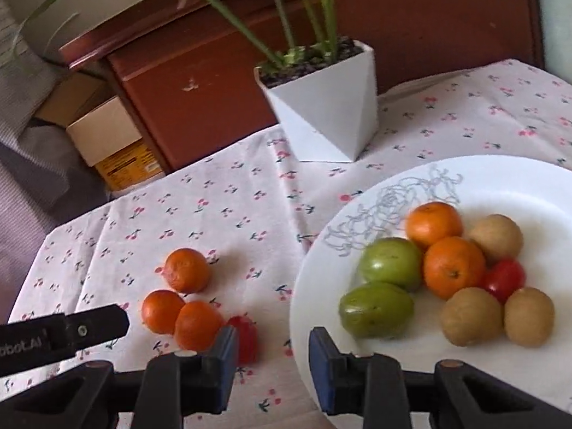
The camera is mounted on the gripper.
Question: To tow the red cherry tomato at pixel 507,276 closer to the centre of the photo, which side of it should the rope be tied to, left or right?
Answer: Left

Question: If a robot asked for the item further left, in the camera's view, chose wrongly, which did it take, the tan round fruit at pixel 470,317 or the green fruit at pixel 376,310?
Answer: The tan round fruit

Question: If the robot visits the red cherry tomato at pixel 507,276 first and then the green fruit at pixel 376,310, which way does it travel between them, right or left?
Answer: Left

